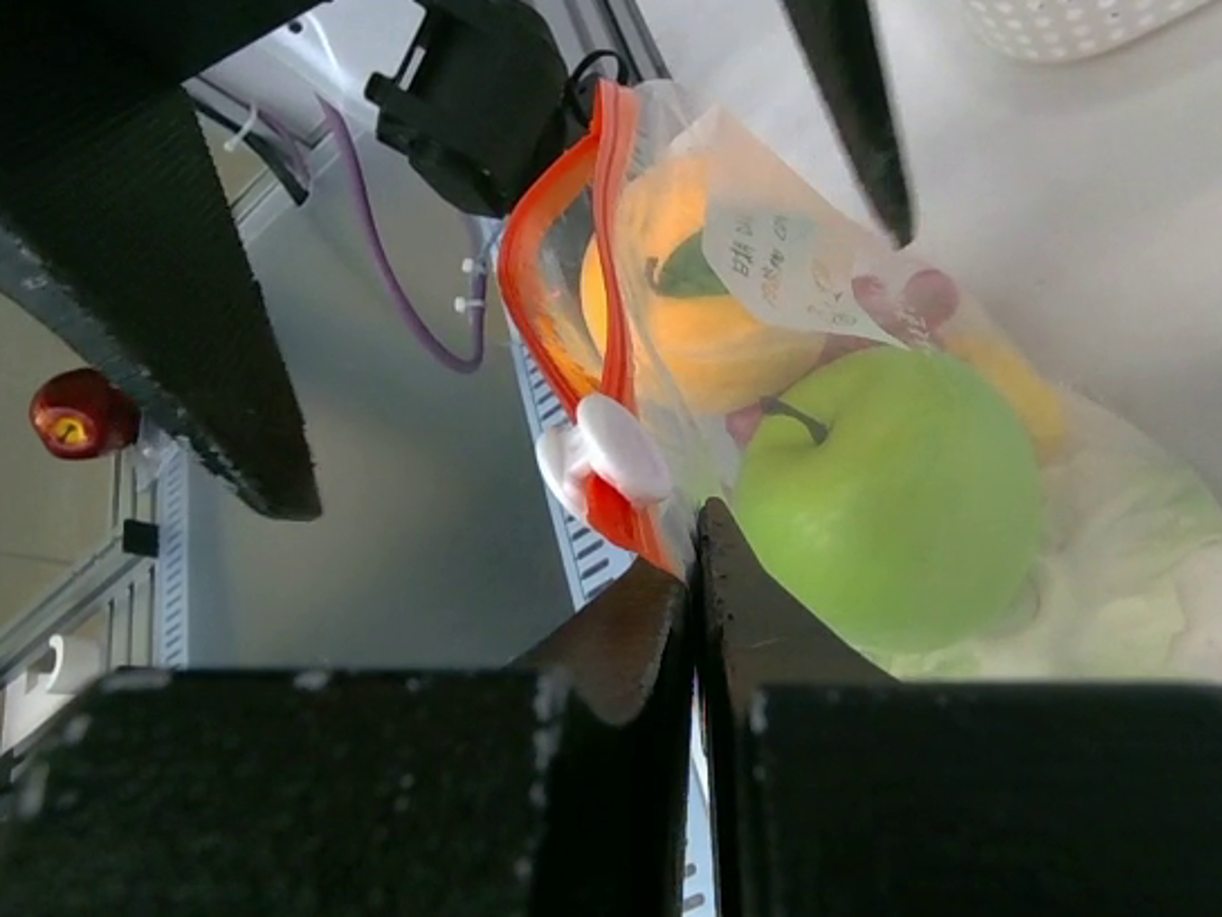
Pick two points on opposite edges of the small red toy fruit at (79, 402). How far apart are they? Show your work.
True size ≈ 7.3 cm
Endpoints: (69, 371), (97, 457)
Size in pixels = sqrt((97 - 69)^2 + (457 - 371)^2) = 90 px
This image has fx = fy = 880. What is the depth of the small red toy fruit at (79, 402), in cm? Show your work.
Depth = focal length * true size / size in pixels = 880 * 7.3 / 90 = 71.4 cm
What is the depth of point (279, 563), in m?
0.586
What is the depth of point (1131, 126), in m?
0.349
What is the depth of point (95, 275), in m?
0.109
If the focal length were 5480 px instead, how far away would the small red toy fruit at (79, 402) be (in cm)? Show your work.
Depth = focal length * true size / size in pixels = 5480 * 7.3 / 90 = 444.5 cm
